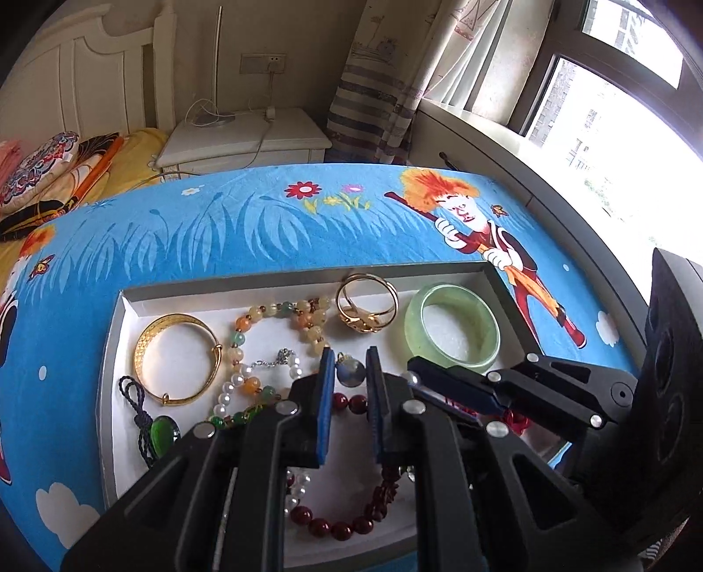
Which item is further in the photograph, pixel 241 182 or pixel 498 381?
pixel 241 182

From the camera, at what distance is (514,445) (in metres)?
0.058

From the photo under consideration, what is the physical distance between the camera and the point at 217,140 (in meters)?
0.640

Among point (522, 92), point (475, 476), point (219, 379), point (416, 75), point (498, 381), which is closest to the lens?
point (475, 476)

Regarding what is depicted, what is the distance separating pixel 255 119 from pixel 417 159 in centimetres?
56.7

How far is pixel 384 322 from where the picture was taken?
19.1cm

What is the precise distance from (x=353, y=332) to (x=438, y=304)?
0.075 metres

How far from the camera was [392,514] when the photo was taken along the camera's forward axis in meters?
0.111

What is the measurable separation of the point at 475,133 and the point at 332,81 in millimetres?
734

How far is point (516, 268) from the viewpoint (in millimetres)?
277

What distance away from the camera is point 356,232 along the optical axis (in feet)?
0.823

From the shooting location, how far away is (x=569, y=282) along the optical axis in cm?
29.4

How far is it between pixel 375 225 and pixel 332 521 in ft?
0.816

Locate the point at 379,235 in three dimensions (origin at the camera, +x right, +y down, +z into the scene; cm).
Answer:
(2.7, -5.2, 25.5)

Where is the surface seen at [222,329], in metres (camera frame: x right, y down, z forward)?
(-0.082, 0.025, 0.160)

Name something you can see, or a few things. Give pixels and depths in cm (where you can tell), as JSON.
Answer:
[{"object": "tray", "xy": [114, 334]}, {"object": "blue cartoon bedspread", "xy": [220, 237], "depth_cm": 21.4}, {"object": "dark cord", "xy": [142, 419]}]

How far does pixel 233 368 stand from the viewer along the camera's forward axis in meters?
0.144

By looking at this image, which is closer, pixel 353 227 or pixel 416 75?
pixel 353 227
